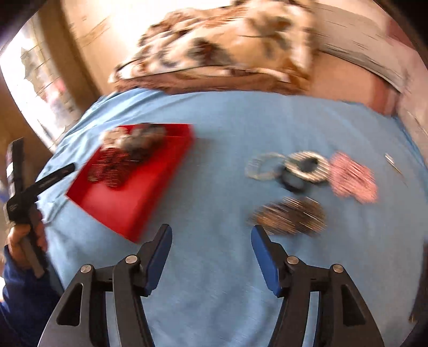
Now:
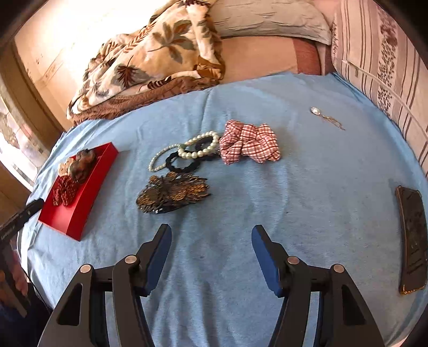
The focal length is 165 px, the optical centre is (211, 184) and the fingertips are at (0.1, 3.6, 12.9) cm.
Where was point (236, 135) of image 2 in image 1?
[347, 170]
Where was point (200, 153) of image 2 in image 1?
[312, 176]
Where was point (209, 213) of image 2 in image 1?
[326, 243]
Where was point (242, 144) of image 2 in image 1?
[351, 180]
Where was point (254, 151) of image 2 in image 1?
[358, 190]
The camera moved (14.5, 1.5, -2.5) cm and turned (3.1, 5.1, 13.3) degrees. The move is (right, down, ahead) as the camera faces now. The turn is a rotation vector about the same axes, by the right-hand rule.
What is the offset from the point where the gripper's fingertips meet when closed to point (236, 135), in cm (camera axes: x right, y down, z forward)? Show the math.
In image 1: (347, 170)
Lens distortion: too large to triangulate
Estimated depth ≈ 23.0 cm
Right of the camera ≈ 3.6 cm
Down from the camera ≈ -7.2 cm
Offset = (right, down, depth) - fingertips = (3.6, -7.2, 23.0) - (0.1, 3.6, 12.9) = (3.5, -10.8, 10.1) cm
Between the fingers? no
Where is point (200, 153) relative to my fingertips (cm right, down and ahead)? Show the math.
In image 1: (312, 176)
Lens distortion: too large to triangulate
Estimated depth ≈ 24.8 cm
Right of the camera = (x - centre x) * depth / focal length = (200 - 211) * 24.8 / 165 = -1.7 cm
Down from the camera = (y - centre y) * depth / focal length = (153 - 184) * 24.8 / 165 = -4.7 cm
Offset = (right, down, depth) - fingertips = (-1.7, -4.7, 24.8) - (0.1, 3.6, 12.9) = (-1.8, -8.3, 11.9) cm
Between the fingers? no
